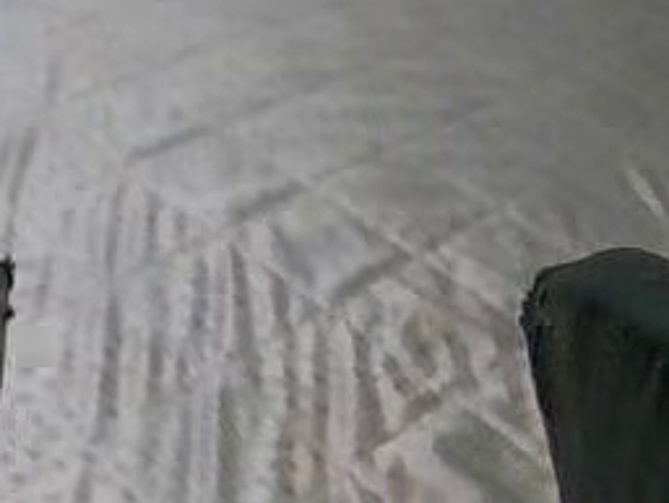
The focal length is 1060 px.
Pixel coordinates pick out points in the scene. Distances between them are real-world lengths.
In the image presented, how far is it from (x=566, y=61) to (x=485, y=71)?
9.2 centimetres

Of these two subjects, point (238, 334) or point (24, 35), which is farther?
point (24, 35)

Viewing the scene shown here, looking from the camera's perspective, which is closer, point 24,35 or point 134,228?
point 134,228

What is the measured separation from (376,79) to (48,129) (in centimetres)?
29.3

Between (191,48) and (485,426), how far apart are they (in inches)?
16.98

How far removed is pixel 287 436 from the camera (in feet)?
1.917

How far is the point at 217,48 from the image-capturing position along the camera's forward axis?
2.949 ft

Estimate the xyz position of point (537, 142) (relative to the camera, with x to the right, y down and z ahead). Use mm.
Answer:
(159, -88, 886)

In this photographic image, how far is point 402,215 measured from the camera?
0.768m

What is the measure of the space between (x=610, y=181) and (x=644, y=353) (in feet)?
2.633

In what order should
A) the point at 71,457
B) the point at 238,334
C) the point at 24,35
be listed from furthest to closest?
the point at 24,35, the point at 238,334, the point at 71,457

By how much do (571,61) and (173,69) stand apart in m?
0.380

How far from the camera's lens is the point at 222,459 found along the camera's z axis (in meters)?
0.561

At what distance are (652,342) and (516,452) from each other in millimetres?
545

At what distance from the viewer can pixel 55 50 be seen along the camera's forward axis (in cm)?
84.6

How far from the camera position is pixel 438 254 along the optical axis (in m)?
0.741

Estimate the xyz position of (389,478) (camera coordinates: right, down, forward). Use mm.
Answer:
(27, 121, 578)

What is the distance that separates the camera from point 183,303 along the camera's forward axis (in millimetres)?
647

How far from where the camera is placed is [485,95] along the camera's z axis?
932 mm

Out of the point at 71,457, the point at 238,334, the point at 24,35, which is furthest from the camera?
the point at 24,35

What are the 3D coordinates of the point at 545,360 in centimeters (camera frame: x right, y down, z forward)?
(2.0, 1.1, 10.7)

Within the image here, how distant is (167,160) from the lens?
0.759 metres
